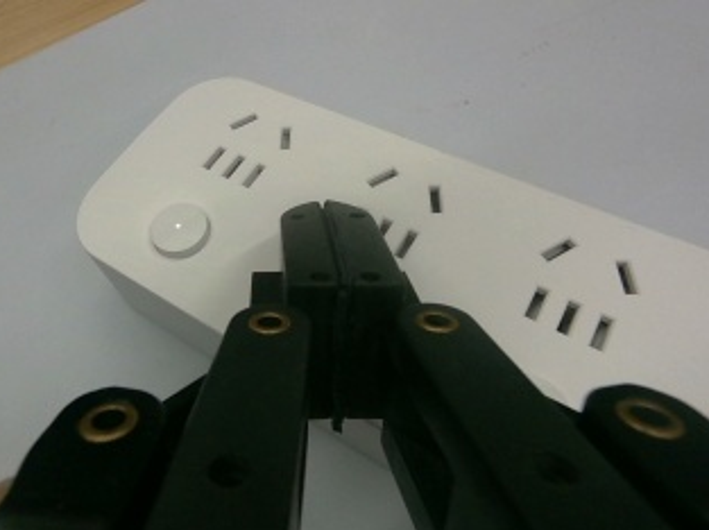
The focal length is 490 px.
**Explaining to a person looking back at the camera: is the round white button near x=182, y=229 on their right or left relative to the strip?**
right

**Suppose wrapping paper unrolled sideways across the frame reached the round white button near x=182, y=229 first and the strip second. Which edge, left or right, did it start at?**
left

